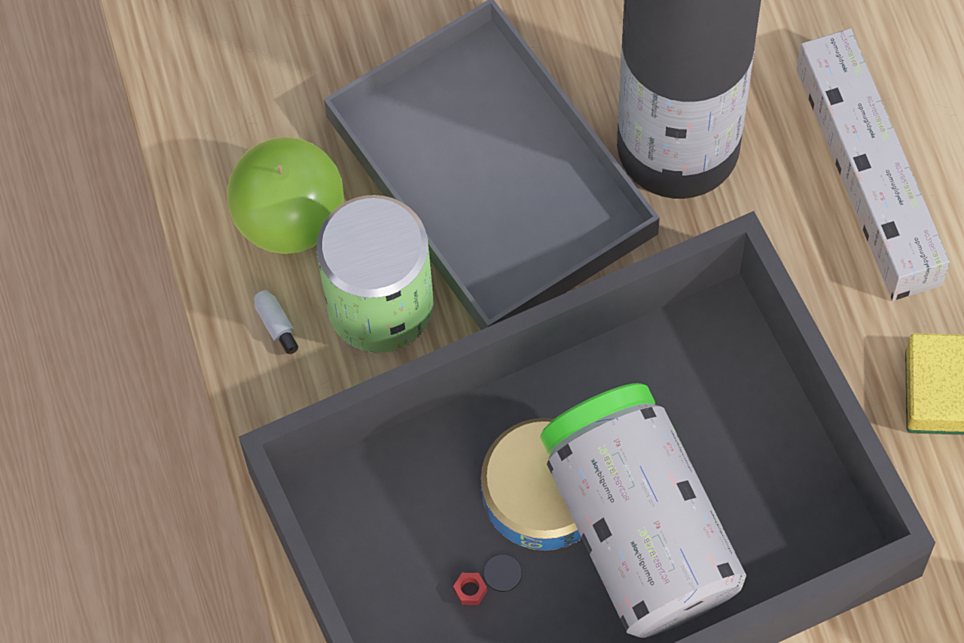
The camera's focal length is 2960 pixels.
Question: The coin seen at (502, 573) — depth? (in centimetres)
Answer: 199

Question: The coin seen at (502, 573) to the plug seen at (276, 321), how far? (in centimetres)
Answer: 24

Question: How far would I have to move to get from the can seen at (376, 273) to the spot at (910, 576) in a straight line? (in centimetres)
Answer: 41

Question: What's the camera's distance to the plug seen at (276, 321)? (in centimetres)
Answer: 205

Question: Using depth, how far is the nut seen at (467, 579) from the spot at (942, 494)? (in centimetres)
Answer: 33

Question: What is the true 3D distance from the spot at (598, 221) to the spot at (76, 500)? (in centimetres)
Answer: 82

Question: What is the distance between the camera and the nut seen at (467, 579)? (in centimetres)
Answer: 198

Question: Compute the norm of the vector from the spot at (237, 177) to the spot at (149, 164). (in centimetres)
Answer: 10

